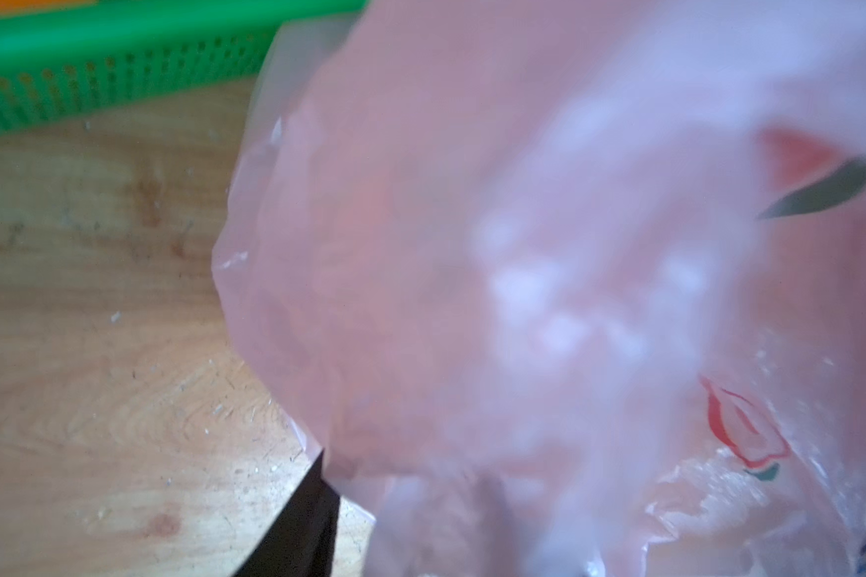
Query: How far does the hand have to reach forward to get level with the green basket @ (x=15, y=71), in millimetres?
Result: 62
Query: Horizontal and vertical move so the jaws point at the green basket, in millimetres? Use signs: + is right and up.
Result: -124, 93
